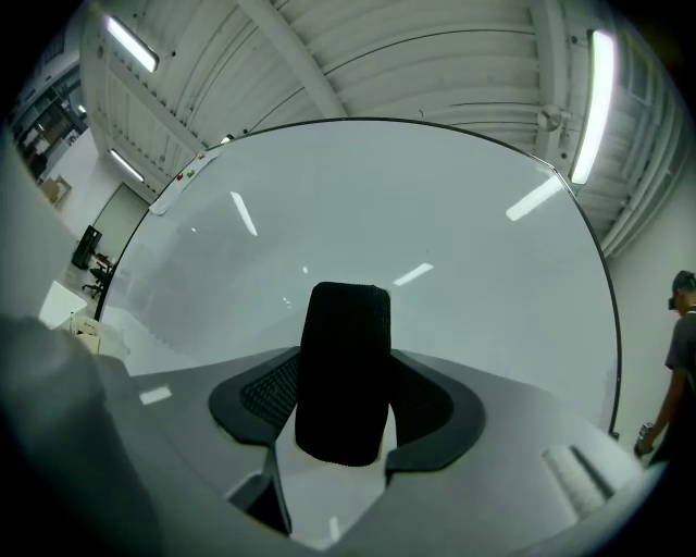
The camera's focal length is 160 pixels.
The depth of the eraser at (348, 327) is 3 inches.
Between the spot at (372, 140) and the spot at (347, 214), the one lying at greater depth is the spot at (372, 140).
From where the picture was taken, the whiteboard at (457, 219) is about 6 inches away.
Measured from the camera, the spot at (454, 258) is 5 inches away.
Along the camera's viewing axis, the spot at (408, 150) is 8 inches out.
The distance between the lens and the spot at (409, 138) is 8 inches.
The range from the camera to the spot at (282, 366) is 3 inches.
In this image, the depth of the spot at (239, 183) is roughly 8 inches.
